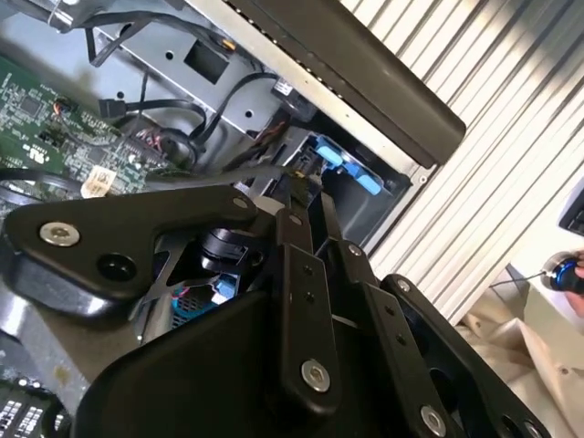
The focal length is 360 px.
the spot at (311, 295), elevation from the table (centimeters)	28.1
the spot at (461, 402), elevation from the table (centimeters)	29.4
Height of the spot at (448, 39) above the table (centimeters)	0.0
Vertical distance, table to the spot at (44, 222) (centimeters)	27.9
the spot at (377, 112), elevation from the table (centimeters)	16.3
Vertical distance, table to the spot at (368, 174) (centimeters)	15.2
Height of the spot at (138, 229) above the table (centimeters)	27.1
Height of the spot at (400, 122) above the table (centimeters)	16.4
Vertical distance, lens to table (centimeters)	35.1
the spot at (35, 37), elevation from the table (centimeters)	0.0
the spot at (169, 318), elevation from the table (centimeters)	10.9
